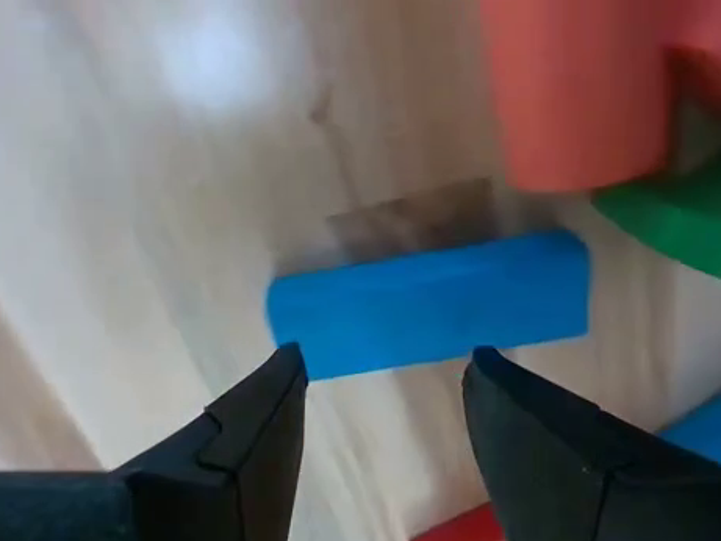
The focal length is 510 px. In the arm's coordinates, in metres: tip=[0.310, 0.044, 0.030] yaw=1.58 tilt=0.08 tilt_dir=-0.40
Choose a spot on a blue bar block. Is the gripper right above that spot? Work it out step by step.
Blue bar block: pixel (408, 310)
Going straight down, the gripper lands at: (379, 342)
Gap right in the picture ~ 0.007 m
Gap up in the picture ~ 0.009 m
Picture right, in the arm's axes = (cos(yaw), sin(yaw)) = (cos(1.58), sin(1.58)) = (-0.009, 1.000)
Picture up, in the arm's axes = (-sin(yaw), cos(yaw)) = (-1.000, -0.009)
Move = gap right * picture right + gap up * picture up = 0.007 * (-0.009, 1.000) + 0.009 * (-1.000, -0.009) = (-0.009, 0.007) m
Goal = tip + move = (0.310, 0.044) + (-0.009, 0.007) = (0.301, 0.051) m
Length of the move = sqrt((-0.009)**2 + 0.007**2) = 0.011 m
Lined up (within 0.02 m)? 0.011 < 0.02, so yes
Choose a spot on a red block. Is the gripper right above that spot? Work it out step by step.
Red block: pixel (466, 538)
Going straight down, the gripper lands at: (379, 342)
Gap right in the picture ~ 0.032 m
Gap up in the picture ~ -0.082 m
Picture right, in the arm's axes = (cos(yaw), sin(yaw)) = (cos(1.58), sin(1.58)) = (-0.009, 1.000)
Picture up, in the arm's axes = (-sin(yaw), cos(yaw)) = (-1.000, -0.009)
Move = gap right * picture right + gap up * picture up = 0.032 * (-0.009, 1.000) + (-0.082) * (-1.000, -0.009) = (0.082, 0.033) m
Goal = tip + move = (0.310, 0.044) + (0.082, 0.033) = (0.392, 0.077) m
Length of the move = sqrt(0.082**2 + 0.033**2) = 0.088 m
Lined up (within 0.02 m)? 0.088 >= 0.02, so no
